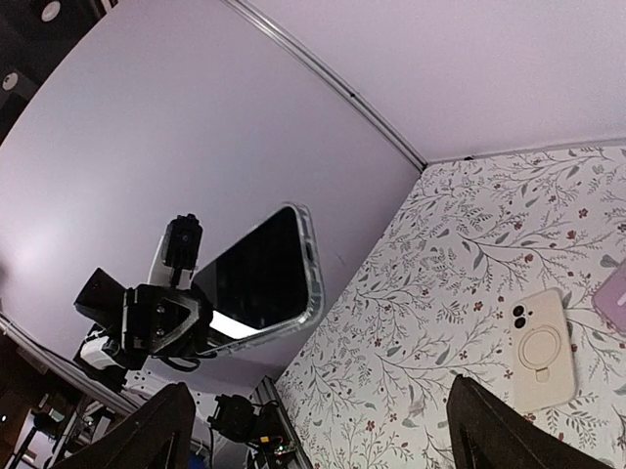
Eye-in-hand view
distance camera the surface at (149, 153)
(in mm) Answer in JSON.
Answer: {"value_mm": 697}
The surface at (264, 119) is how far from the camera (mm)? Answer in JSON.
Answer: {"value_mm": 782}
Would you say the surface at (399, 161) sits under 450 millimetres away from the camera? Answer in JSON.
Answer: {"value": false}
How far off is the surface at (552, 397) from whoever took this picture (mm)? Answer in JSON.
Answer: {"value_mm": 264}
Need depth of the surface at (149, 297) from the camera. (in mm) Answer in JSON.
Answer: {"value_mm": 284}
